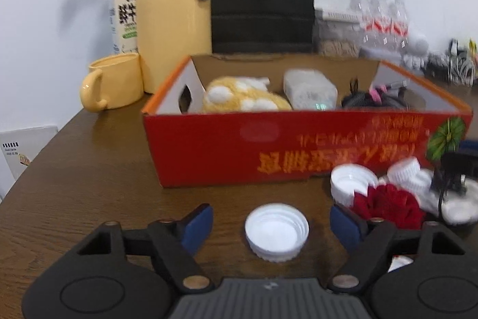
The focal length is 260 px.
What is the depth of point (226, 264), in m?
0.150
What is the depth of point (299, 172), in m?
0.217
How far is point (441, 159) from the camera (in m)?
0.159
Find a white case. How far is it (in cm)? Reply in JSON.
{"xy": [308, 88], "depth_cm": 33.6}
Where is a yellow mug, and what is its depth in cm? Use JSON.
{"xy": [113, 82], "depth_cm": 34.3}
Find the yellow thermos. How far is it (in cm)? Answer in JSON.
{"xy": [174, 5], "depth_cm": 34.2}
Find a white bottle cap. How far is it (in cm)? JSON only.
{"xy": [277, 236], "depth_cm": 15.6}
